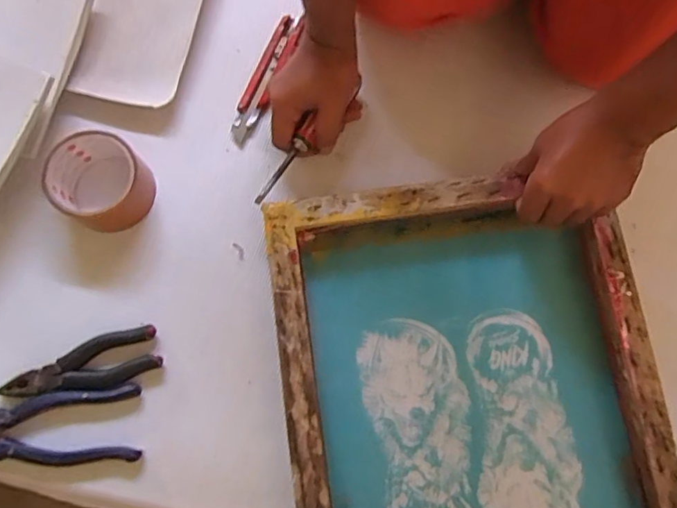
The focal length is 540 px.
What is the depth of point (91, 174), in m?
0.509
